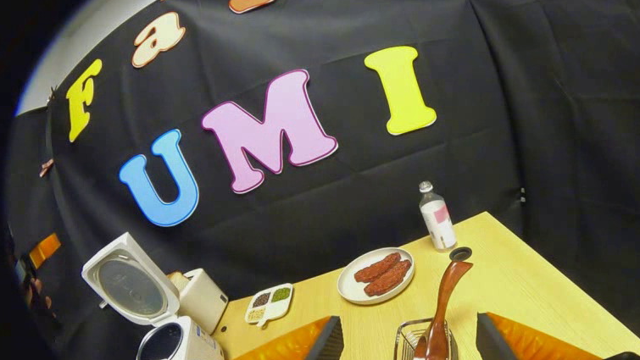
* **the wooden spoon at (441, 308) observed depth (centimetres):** 29.0
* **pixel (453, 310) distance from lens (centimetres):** 37.4
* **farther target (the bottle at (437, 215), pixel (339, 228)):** pixel (339, 228)
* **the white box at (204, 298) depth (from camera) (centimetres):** 71.5
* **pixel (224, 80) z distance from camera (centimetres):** 74.7
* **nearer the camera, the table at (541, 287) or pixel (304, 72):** table at (541, 287)
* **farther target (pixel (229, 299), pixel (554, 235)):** pixel (229, 299)
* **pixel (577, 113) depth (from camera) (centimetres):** 44.9
